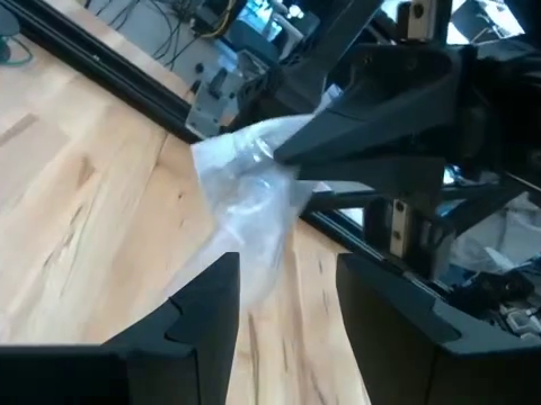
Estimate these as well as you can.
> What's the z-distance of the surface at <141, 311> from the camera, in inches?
11.4 in.
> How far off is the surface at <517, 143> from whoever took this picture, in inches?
6.4 in.
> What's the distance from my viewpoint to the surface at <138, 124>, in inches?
18.0 in.
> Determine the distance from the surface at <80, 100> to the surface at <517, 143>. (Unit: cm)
41.8 cm.
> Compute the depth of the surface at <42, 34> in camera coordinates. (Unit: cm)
42.0 cm.
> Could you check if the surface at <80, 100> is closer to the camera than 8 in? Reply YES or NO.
NO.
